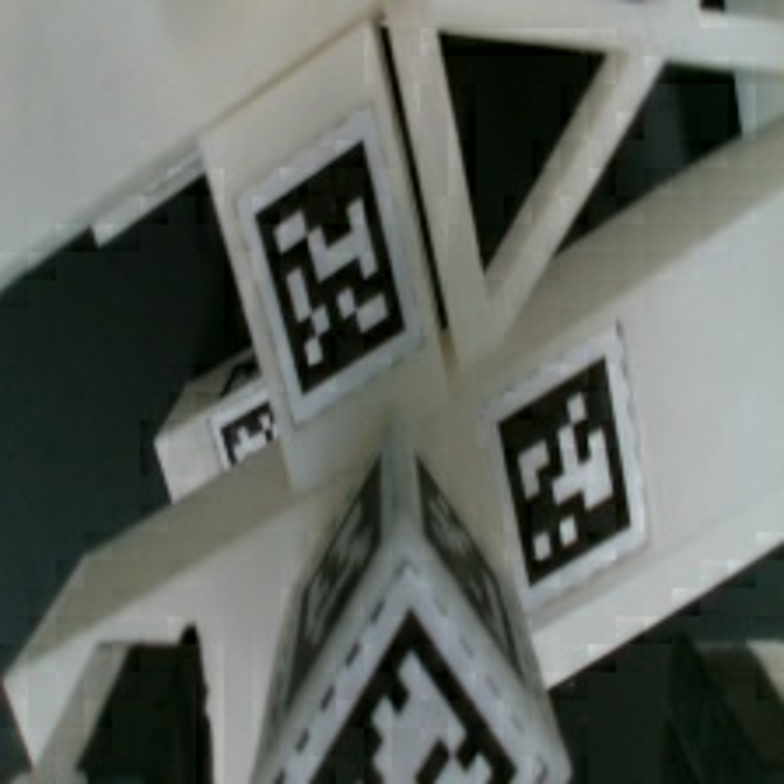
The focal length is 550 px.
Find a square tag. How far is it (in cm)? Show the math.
Pixel: (323, 246)
Opposite edges: (265, 283), (400, 247)
Apparent span = √((400 - 265)² + (283 - 247)²) = 140 px
Physical span ≈ 2.4 cm
Depth = focal length × physical span / apparent span = 550 × 2.4 / 140 = 9.4 cm
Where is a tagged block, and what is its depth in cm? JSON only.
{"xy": [404, 656], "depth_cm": 7.3}
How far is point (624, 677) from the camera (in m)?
0.223
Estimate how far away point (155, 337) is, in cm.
20.2
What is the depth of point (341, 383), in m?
0.101
